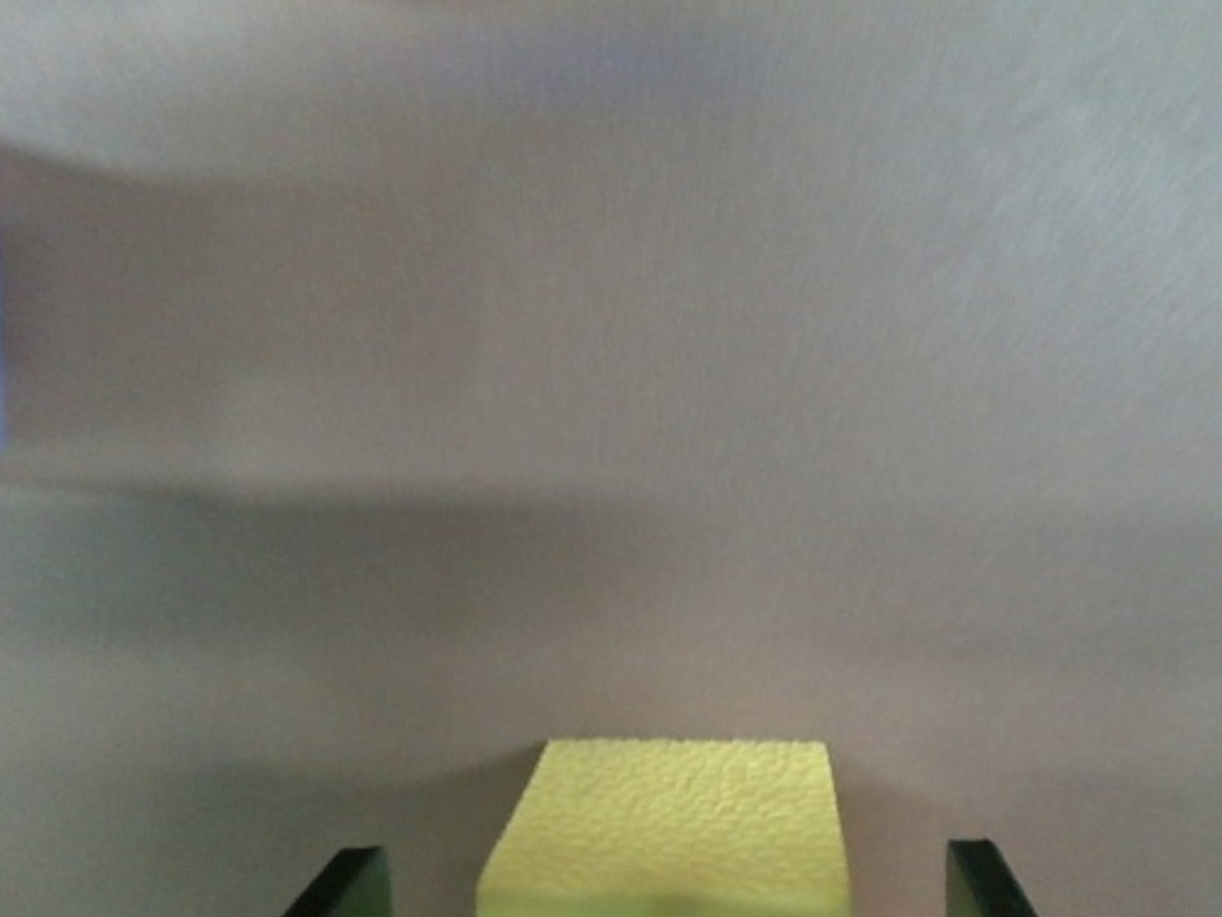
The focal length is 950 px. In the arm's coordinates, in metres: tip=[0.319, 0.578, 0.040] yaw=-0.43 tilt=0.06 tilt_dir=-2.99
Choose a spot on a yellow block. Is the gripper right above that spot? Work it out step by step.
Yellow block: at (662, 896)
Going straight down, the gripper lands at: (672, 854)
Offset right in the image ≈ 0.000 m
Offset up in the image ≈ 0.001 m
Image right, in the arm's axes = (cos(yaw), sin(yaw)) = (cos(-0.43), sin(-0.43)) = (0.909, -0.417)
Image up, in the arm's axes = (-sin(yaw), cos(yaw)) = (0.417, 0.909)
Move = offset right × image right + offset up × image up = 0.000 × (0.909, -0.417) + 0.001 × (0.417, 0.909) = (0.000, 0.001) m
New position = tip + move = (0.319, 0.578) + (0.000, 0.001) = (0.319, 0.579) m
Distance to move = √(0.000² + 0.001²) = 0.001 m
Lined up (within 0.02 m)? 0.001 < 0.02, so yes
